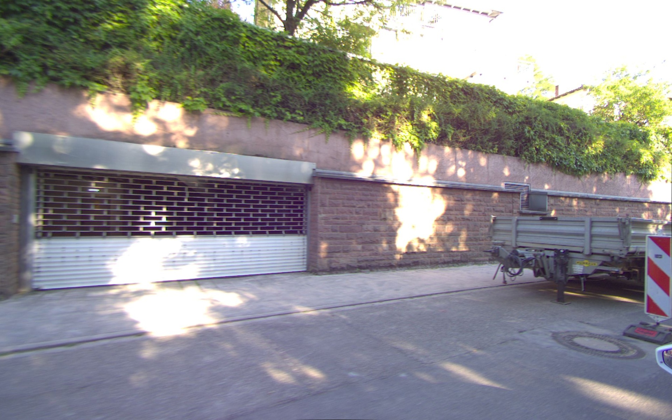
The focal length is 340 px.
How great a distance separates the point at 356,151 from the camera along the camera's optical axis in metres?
9.49

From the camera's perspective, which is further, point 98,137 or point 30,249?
point 98,137

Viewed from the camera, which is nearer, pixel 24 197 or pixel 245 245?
pixel 24 197

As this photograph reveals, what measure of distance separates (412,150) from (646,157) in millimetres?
14324

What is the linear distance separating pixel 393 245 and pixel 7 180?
7913 mm

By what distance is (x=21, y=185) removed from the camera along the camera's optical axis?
5930 mm

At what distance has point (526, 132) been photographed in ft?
42.1

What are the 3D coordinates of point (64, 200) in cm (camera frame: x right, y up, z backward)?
(-971, 43, -1221)

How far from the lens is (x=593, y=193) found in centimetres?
1518

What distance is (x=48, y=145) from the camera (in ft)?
19.2

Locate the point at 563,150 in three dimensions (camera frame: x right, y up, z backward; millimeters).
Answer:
(9128, 2414, -13979)

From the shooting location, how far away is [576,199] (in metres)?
13.5

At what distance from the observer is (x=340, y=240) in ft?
27.8

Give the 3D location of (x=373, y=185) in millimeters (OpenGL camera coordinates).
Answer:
(913, 674, -9002)

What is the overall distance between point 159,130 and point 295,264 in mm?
4121

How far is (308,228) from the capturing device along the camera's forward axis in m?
8.52

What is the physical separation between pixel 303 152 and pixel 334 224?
1924mm

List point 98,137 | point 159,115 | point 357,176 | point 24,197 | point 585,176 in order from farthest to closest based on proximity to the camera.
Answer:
point 585,176, point 357,176, point 159,115, point 98,137, point 24,197

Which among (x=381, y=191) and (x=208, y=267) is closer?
(x=208, y=267)

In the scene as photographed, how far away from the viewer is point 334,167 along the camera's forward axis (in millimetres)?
9154

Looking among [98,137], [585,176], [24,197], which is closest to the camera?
[24,197]

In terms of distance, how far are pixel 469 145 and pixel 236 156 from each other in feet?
26.0

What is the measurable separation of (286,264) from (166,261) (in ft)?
8.65
